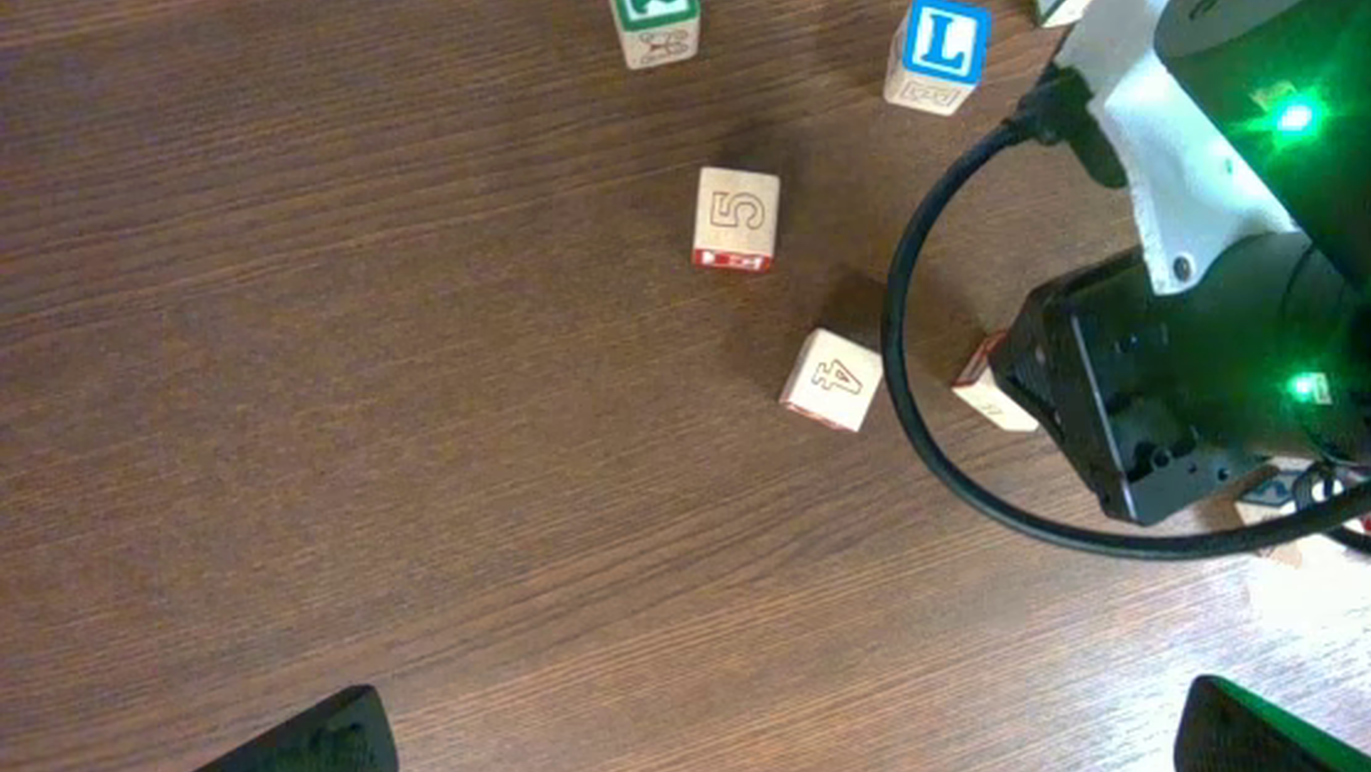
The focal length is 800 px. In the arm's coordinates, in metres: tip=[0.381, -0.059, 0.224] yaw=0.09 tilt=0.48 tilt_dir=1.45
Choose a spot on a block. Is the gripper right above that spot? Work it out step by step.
Block: pixel (829, 390)
Spot straight below the gripper: (724, 533)
Offset right in the image ~ 0.038 m
Offset up in the image ~ 0.057 m
Image right, in the arm's axes = (cos(yaw), sin(yaw)) = (cos(0.09), sin(0.09)) = (0.996, 0.090)
Image up, in the arm's axes = (-sin(yaw), cos(yaw)) = (-0.090, 0.996)
Move = offset right * image right + offset up * image up = 0.038 * (0.996, 0.090) + 0.057 * (-0.090, 0.996) = (0.033, 0.060) m
New position = tip + move = (0.381, -0.059) + (0.033, 0.060) = (0.414, 0.001) m
Distance to move = sqrt(0.033**2 + 0.060**2) = 0.068 m
Lined up (within 0.02 m)? 0.068 >= 0.02, so no
